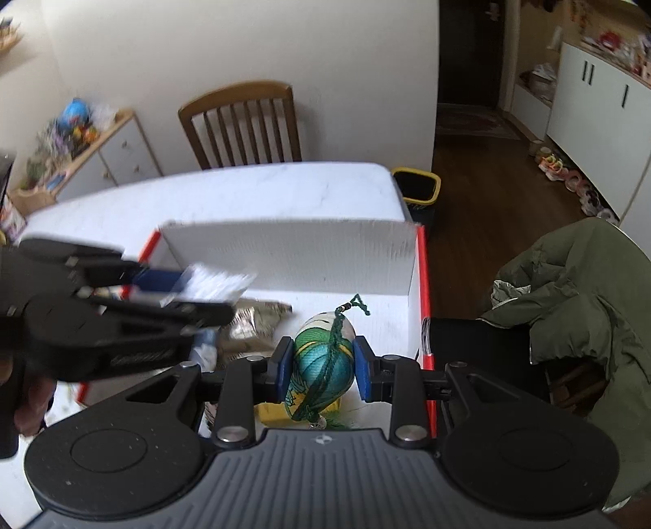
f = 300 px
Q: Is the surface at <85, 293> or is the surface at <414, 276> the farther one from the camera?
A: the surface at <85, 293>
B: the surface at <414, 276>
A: B: the surface at <414, 276>
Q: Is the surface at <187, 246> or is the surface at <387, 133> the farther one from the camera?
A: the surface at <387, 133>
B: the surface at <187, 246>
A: A: the surface at <387, 133>
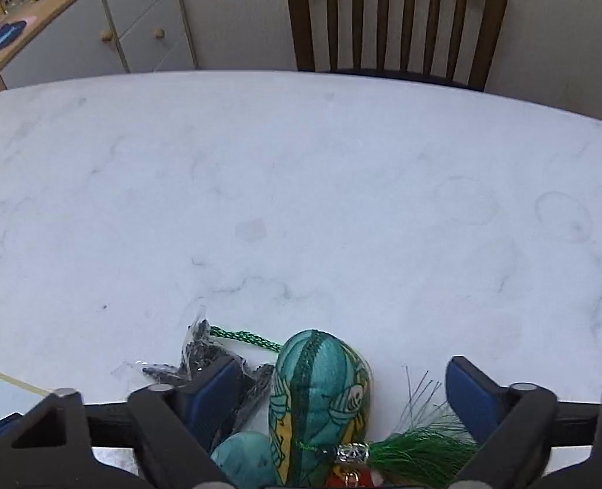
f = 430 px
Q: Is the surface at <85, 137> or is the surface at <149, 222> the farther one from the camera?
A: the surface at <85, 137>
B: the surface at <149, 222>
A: A: the surface at <85, 137>
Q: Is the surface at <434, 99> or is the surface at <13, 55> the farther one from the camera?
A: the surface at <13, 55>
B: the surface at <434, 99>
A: A: the surface at <13, 55>
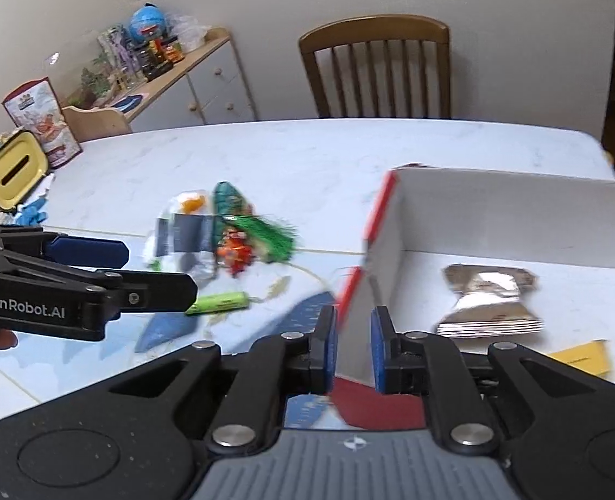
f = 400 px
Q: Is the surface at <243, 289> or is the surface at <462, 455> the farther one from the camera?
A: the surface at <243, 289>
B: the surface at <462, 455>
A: A: the surface at <243, 289>
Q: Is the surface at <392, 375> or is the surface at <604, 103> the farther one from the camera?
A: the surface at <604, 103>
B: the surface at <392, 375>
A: A: the surface at <604, 103>
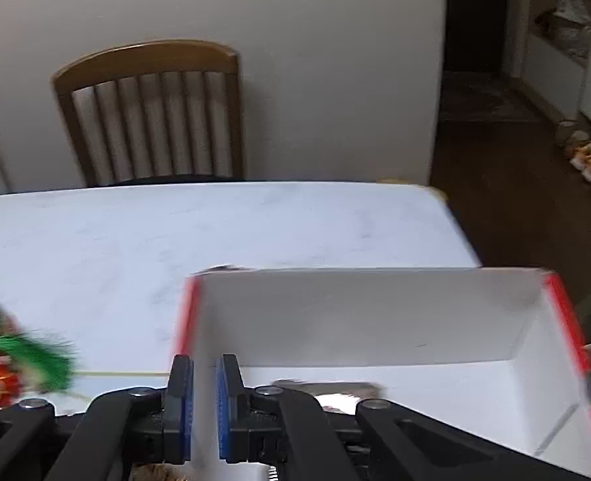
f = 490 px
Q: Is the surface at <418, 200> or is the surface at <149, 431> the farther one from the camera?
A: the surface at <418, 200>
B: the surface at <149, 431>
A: A: the surface at <418, 200>
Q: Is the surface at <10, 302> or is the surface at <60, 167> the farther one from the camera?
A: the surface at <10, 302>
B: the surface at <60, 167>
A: B: the surface at <60, 167>
